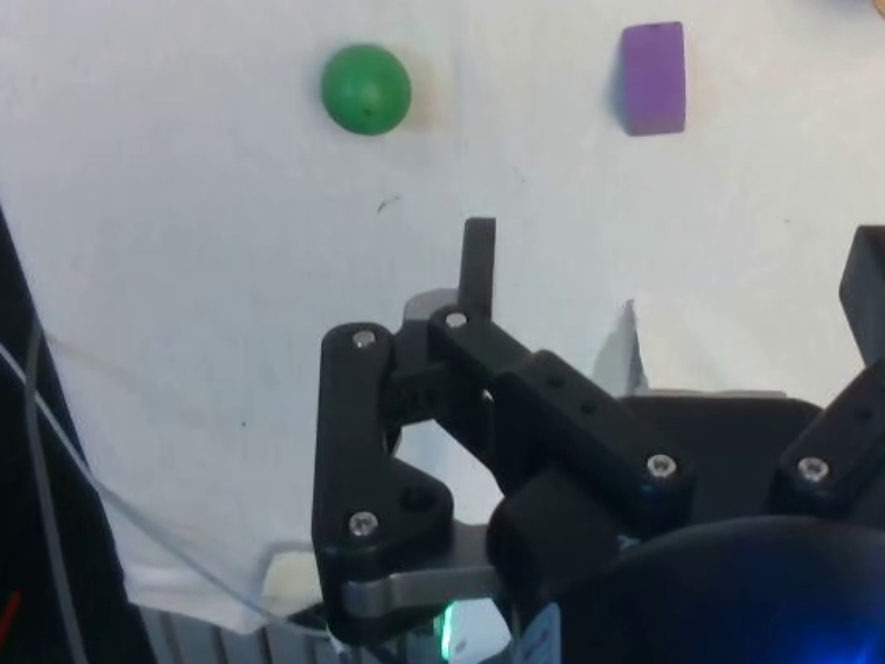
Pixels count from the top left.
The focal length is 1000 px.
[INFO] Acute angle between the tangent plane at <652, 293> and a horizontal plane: 0°
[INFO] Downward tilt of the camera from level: 50°
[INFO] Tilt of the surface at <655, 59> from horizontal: 45°
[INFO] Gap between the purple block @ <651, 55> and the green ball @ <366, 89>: 10.3cm
